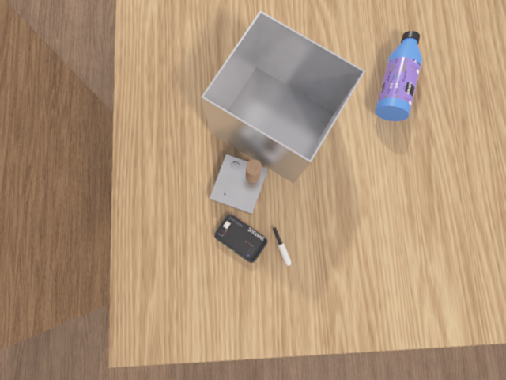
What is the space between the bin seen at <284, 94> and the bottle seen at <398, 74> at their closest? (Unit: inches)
2.5

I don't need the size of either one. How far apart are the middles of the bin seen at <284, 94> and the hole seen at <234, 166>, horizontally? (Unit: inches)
4.3

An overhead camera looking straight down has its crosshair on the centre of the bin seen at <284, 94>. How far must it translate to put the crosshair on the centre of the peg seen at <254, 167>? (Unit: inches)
4.3

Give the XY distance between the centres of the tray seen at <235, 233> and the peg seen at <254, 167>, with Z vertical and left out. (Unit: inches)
4.1

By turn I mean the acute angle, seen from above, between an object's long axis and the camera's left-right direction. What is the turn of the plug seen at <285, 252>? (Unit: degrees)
68

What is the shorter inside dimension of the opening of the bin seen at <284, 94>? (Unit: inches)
5.8

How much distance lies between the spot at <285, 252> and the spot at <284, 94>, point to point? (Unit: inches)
11.0

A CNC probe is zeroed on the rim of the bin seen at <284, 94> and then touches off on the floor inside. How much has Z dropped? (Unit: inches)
5.8

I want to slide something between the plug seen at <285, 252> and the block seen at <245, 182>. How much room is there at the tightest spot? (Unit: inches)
1.6

